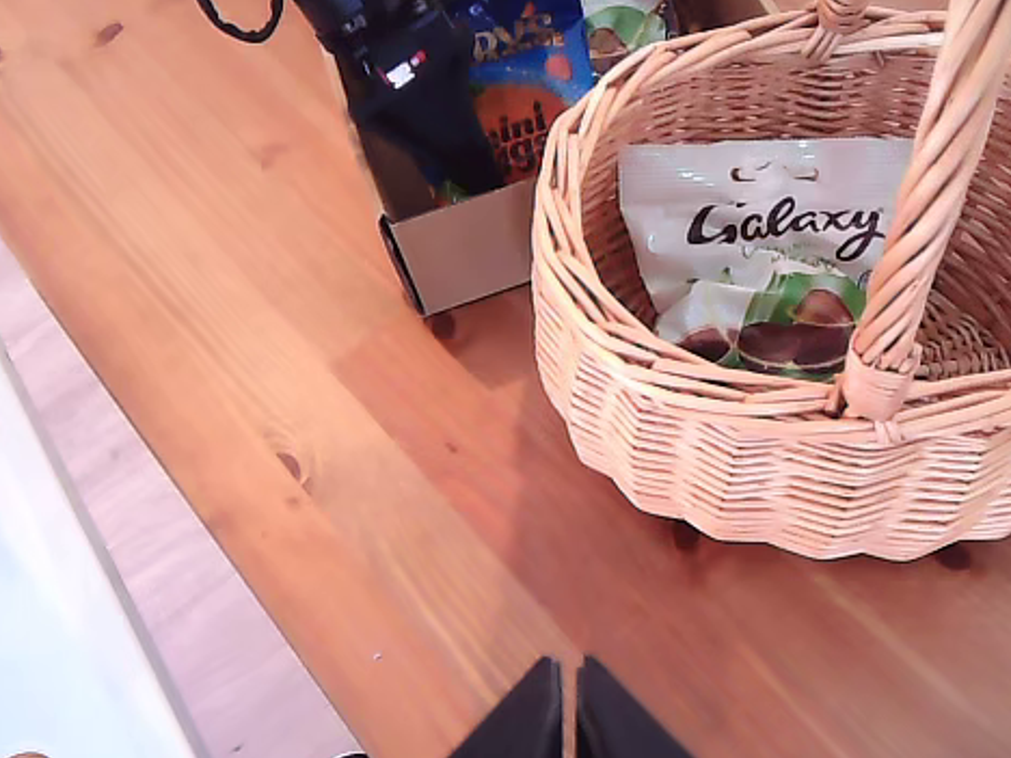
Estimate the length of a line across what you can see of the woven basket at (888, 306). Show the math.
Real span ≈ 20.5 cm
Endpoints: (751, 22), (999, 535)
Span in pixels = √((999 - 751)² + (535 - 22)²) = 570 px
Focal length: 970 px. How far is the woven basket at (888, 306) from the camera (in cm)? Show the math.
Depth = focal length × real span / span in pixels = 970 × 20.5 / 570 = 34.9 cm
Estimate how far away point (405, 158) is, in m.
0.438
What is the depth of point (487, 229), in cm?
42.7
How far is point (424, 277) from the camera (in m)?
0.440
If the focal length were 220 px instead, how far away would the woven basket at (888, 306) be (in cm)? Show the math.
Depth = focal length × real span / span in pixels = 220 × 20.5 / 570 = 7.9 cm
